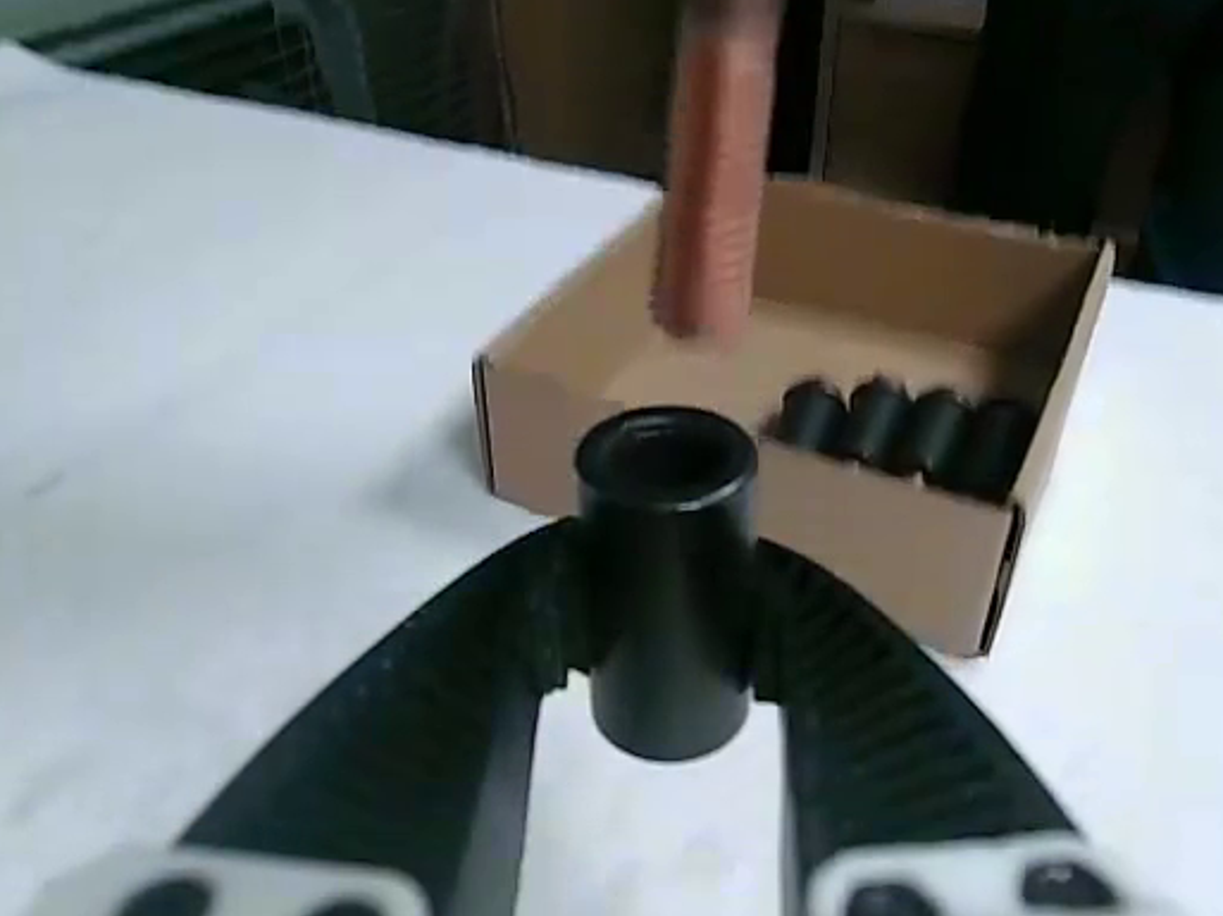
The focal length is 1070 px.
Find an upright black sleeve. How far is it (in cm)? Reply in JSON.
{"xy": [663, 571], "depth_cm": 11.9}
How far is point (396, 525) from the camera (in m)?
0.320
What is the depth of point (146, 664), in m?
0.274
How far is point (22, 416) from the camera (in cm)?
36.0
